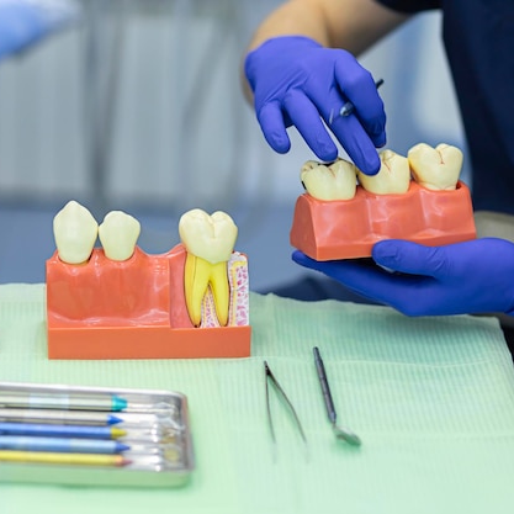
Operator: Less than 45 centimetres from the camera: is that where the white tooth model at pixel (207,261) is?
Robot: No
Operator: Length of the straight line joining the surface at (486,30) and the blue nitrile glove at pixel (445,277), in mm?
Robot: 288 millimetres
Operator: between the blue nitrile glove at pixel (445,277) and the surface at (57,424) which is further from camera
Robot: The blue nitrile glove at pixel (445,277)
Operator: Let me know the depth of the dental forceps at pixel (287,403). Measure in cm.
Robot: 95.8 centimetres
